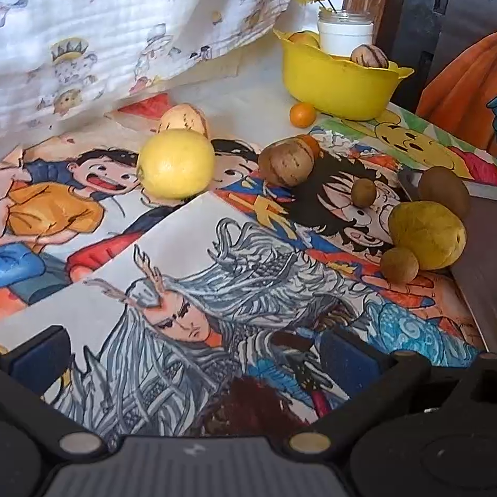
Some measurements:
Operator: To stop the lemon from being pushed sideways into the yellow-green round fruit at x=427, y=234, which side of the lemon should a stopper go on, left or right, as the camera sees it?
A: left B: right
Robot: B: right
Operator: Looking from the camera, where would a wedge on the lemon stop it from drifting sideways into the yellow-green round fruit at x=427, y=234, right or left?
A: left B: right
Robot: B: right
